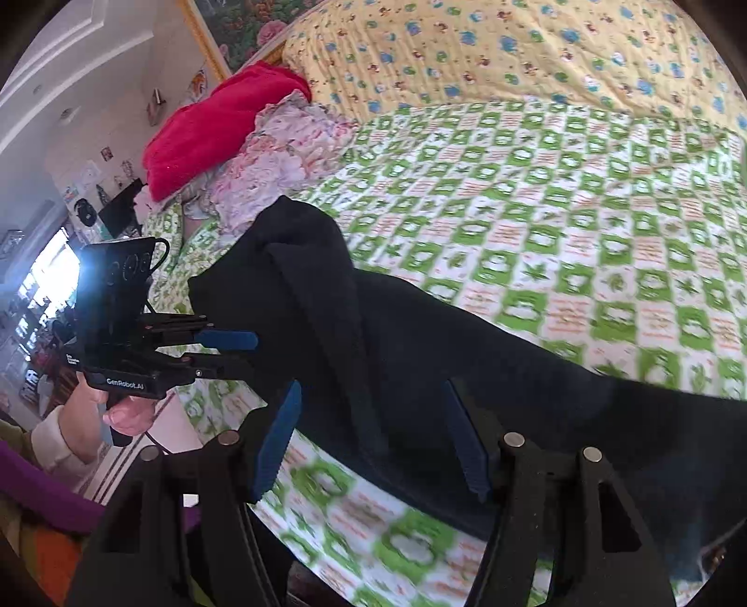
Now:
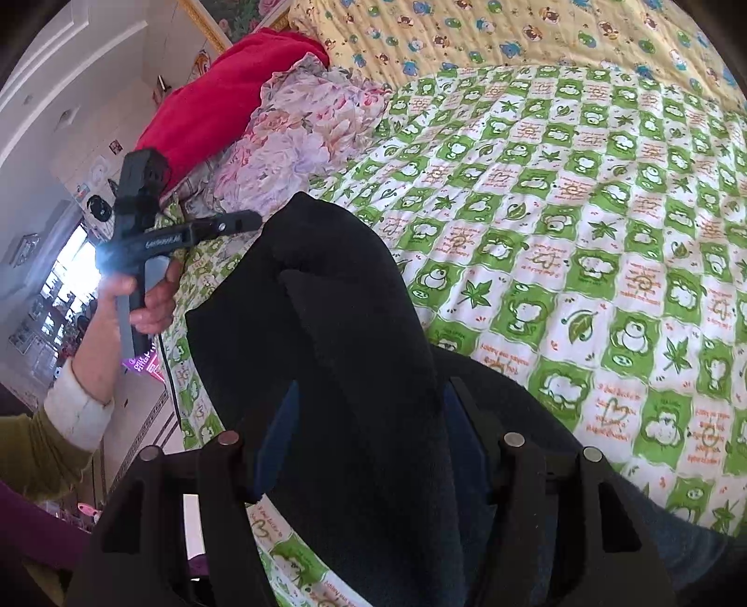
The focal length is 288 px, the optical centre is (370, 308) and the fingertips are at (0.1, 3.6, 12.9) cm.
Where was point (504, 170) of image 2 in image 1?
[426, 181]
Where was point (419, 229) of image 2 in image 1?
[362, 220]
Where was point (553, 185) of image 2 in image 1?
[458, 188]
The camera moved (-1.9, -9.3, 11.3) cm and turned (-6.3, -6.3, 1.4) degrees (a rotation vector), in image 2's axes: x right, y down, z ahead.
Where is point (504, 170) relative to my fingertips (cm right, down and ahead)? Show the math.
Match in image 1: (426, 181)
Lens distortion: too large to triangulate
Estimated depth ≈ 25.9 cm
Right of the camera ≈ 14.3 cm
Down from the camera ≈ -14.7 cm
Offset = (right, down, depth) − fingertips = (14.3, -14.7, 25.9) − (0.1, 3.6, 12.9) = (14.2, -18.3, 13.0) cm
If I closed now, would that point be between the fingertips? no
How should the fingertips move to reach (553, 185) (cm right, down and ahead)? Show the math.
Match in image 1: (458, 188)
Lens distortion: too large to triangulate
Estimated depth ≈ 21.8 cm
Right of the camera ≈ 17.6 cm
Down from the camera ≈ -11.8 cm
Offset = (right, down, depth) − fingertips = (17.6, -11.8, 21.8) − (0.1, 3.6, 12.9) = (17.5, -15.4, 8.9) cm
If I closed now, would that point be between the fingertips? no
